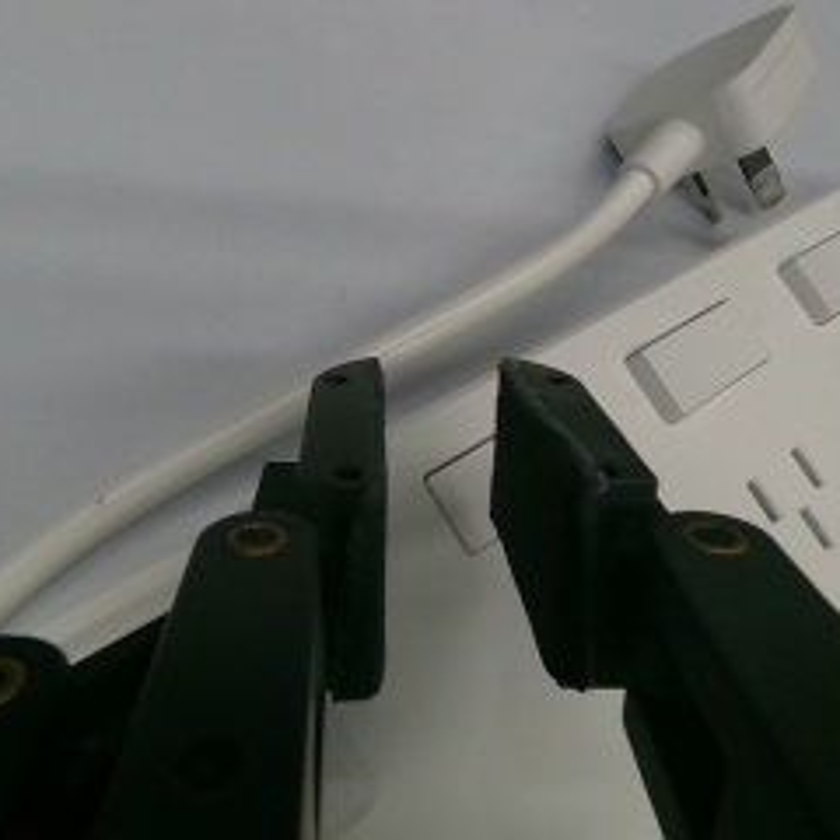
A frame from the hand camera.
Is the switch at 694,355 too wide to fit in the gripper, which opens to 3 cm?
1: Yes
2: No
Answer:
2
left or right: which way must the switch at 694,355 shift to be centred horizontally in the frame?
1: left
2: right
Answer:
1
